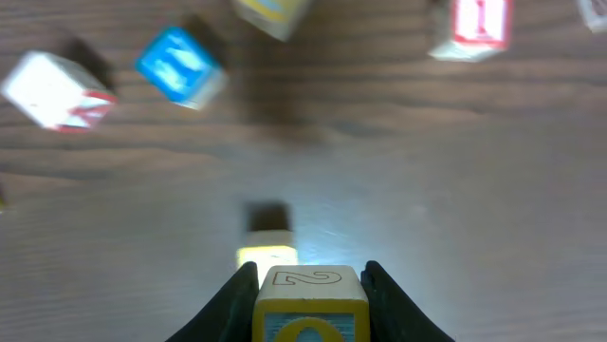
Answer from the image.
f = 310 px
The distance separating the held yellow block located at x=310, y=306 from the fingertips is 1 inch.
